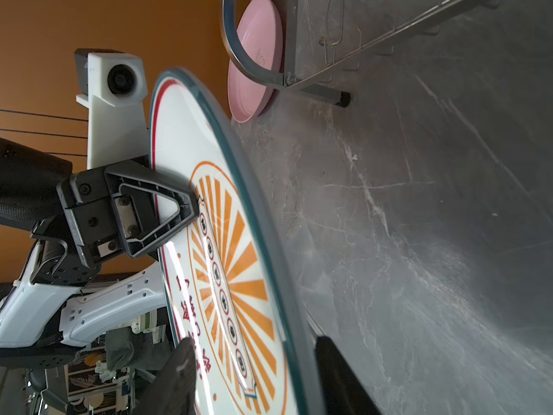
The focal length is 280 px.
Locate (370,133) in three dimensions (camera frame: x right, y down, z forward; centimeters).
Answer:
(9.5, -7.2, 29.7)

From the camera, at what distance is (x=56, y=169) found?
238mm

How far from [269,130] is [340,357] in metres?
0.431

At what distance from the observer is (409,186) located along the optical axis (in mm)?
263

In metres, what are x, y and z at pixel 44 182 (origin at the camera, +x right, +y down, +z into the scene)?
(-0.200, -0.020, 0.229)

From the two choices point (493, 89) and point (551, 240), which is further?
point (493, 89)

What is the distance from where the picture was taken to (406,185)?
0.264 m

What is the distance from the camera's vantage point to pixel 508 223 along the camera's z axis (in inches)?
7.96

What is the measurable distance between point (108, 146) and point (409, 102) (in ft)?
0.834

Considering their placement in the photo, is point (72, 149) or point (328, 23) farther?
point (72, 149)

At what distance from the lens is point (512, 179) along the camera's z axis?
199 millimetres

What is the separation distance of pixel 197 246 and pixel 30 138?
0.607 m

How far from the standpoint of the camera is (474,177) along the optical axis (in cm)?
21.8

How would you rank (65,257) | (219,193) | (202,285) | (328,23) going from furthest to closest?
1. (328,23)
2. (65,257)
3. (202,285)
4. (219,193)

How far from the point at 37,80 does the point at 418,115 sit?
26.05 inches

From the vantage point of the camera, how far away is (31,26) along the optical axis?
474mm

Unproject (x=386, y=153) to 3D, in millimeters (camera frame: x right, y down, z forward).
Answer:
(105, -50, 282)

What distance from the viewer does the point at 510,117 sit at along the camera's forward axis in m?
0.199

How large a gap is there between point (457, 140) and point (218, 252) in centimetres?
20.0

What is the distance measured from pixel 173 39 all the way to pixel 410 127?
547mm

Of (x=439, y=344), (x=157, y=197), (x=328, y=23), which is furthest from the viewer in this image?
(x=328, y=23)

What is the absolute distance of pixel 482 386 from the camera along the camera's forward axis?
0.218 meters

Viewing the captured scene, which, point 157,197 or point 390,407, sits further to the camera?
point 390,407
